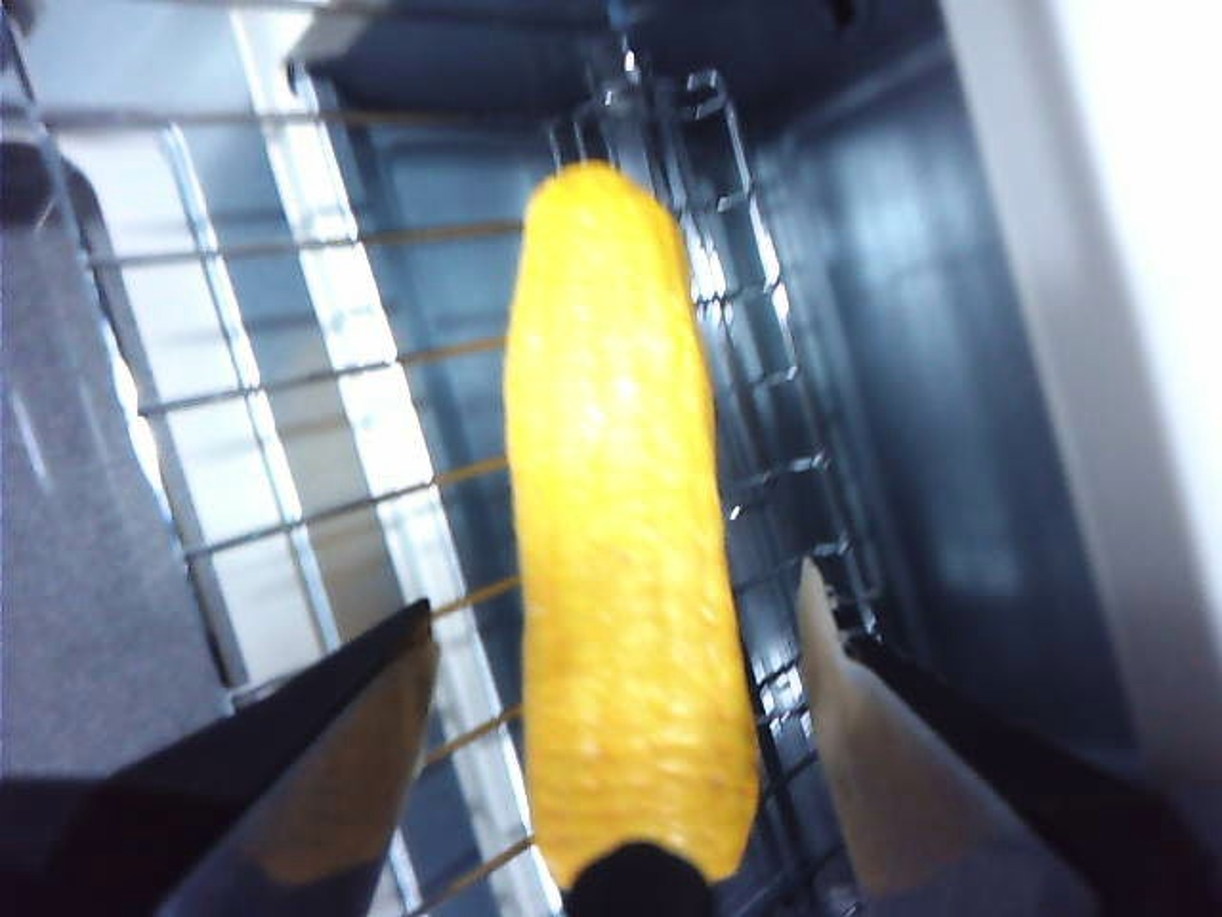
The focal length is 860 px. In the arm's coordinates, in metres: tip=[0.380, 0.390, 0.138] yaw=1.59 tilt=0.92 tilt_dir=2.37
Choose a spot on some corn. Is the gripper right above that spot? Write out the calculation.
Corn: at (621, 575)
Where the gripper would land: (625, 622)
Gap right in the image: about -0.003 m
Gap up in the image: about 0.006 m
Image right, in the arm's axes = (cos(yaw), sin(yaw)) = (cos(1.59), sin(1.59)) = (-0.019, 1.000)
Image up, in the arm's axes = (-sin(yaw), cos(yaw)) = (-1.000, -0.019)
Move = gap right * image right + gap up * image up = -0.003 * (-0.019, 1.000) + 0.006 * (-1.000, -0.019) = (-0.006, -0.003) m
Goal = tip + move = (0.380, 0.390) + (-0.006, -0.003) = (0.374, 0.387) m
Length of the move = sqrt((-0.006)^2 + (-0.003)^2) = 0.007 m
Lined up (within 0.02 m)? 0.007 < 0.02, so yes
